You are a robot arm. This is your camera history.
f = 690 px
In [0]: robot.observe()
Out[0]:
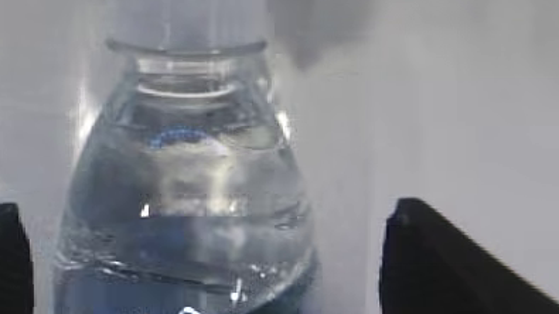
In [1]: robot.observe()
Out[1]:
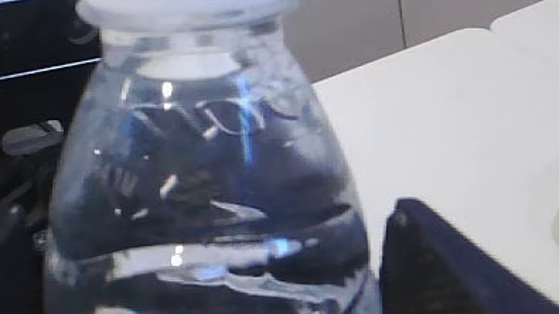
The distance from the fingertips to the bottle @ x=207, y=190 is 19 mm.
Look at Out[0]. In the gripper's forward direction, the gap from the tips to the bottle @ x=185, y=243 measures 10 mm.
